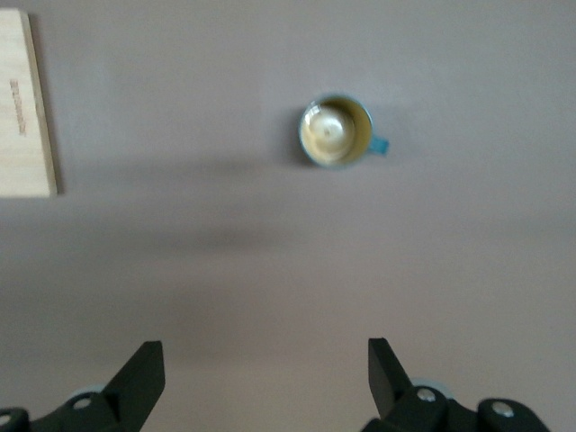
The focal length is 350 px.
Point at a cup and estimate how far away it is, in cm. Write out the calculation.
Position in the image: (337, 130)
Opposite edges: (301, 141), (371, 120)
Size in pixels = sqrt((371 - 301)^2 + (141 - 120)^2) = 73 px
Physical size ≈ 9.0 cm
Depth = focal length * physical size / size in pixels = 350 * 9.0 / 73 = 43.2 cm
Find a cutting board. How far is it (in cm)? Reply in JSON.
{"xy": [27, 166], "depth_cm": 48.1}
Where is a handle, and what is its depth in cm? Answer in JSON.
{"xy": [379, 146], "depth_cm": 45.8}
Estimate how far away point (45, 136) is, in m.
0.478
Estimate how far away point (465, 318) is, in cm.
53.6
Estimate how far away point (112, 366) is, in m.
0.569
